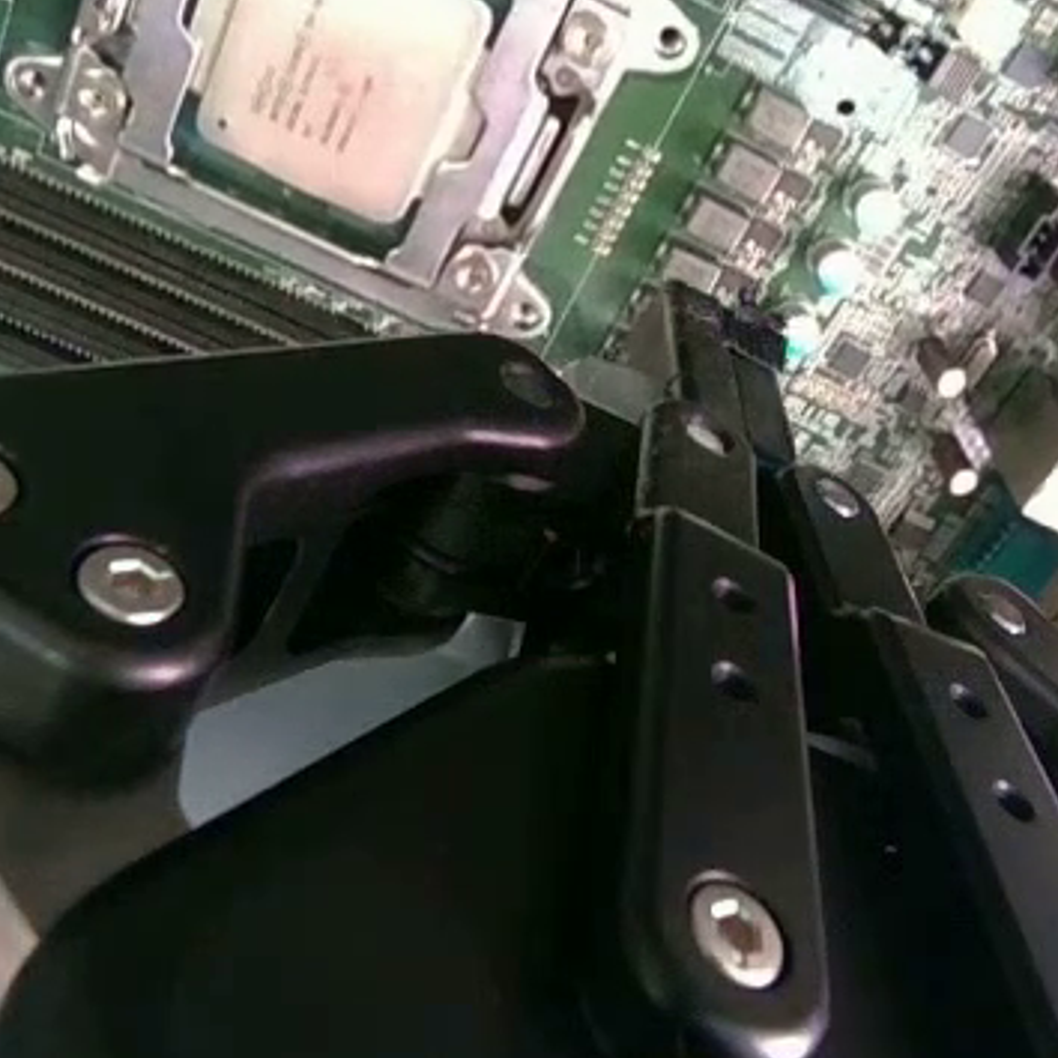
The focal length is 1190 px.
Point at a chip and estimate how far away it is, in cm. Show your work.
Position in the image: (324, 49)
Edges: (229, 12), (459, 127)
Span in pixels = √((459 − 229)² + (127 − 12)²) = 257 px
True span ≈ 4.0 cm
Distance from the camera = focal length × true span ÷ span in pixels = 1190 × 4.0 ÷ 257 = 18.5 cm
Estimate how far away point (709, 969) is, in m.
0.061
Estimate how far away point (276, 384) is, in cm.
9.4
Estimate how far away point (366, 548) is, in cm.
10.6
